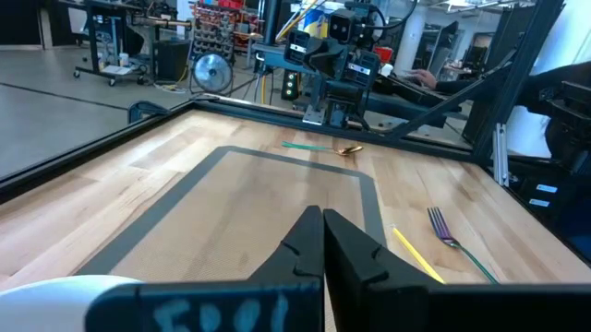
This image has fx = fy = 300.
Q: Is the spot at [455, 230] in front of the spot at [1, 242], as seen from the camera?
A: No.
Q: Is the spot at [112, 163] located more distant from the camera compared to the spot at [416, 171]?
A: No.
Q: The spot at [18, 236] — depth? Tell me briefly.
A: Maybe 24.1 cm.
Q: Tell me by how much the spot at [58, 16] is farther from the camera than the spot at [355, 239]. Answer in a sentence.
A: The spot at [58, 16] is farther by 316.3 cm.
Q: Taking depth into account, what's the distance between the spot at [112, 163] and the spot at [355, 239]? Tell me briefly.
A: About 35.2 cm, straight-line.
